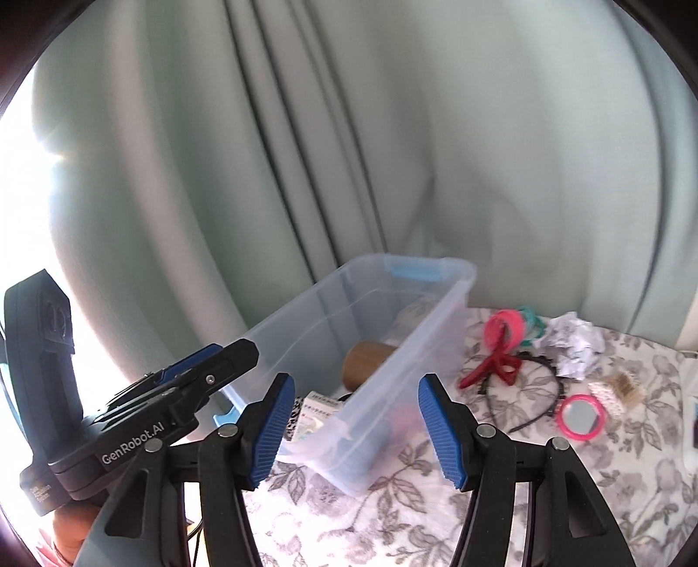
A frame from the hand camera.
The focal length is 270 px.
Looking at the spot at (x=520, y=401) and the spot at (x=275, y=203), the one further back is the spot at (x=275, y=203).
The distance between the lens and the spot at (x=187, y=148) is 27.0 cm.
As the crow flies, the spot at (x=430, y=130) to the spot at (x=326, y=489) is 51.4 cm.
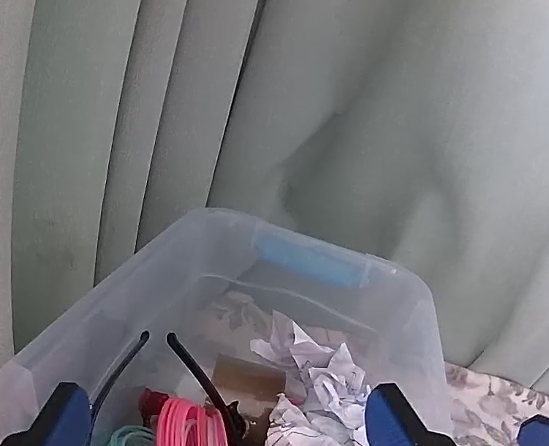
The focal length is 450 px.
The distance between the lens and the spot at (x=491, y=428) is 49.6 cm.
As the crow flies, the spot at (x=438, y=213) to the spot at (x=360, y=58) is 21.0 cm.
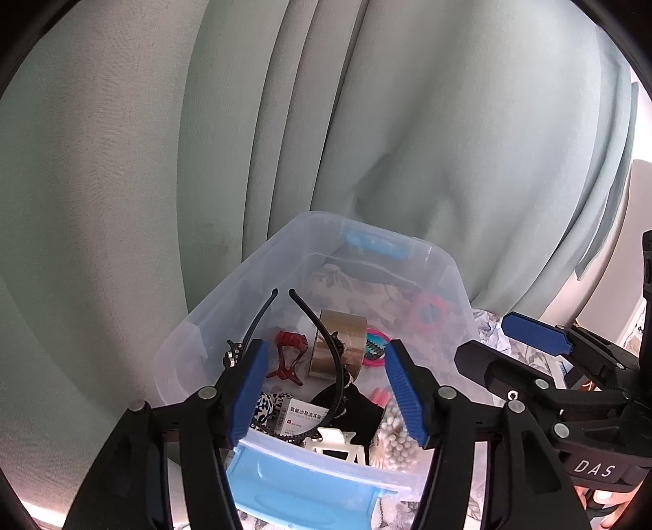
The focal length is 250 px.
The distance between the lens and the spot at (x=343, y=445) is 18.5 cm.
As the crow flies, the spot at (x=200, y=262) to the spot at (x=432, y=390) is 24.4 cm.
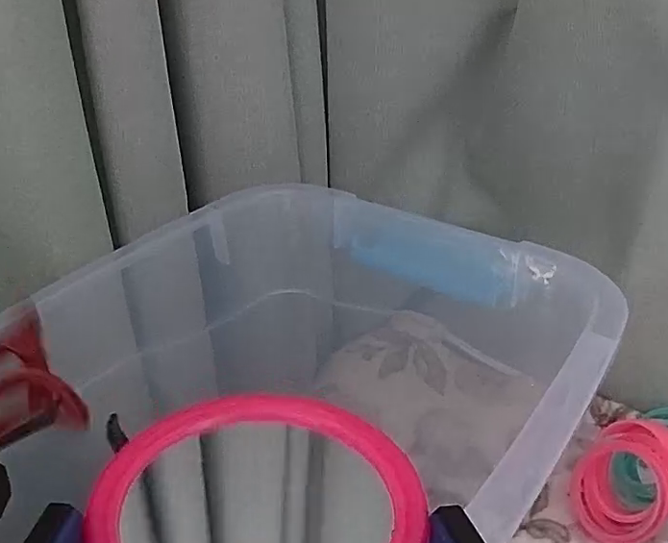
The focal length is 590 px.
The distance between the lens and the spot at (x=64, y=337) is 24.0 cm.
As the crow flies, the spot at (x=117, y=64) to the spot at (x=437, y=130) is 20.5 cm.
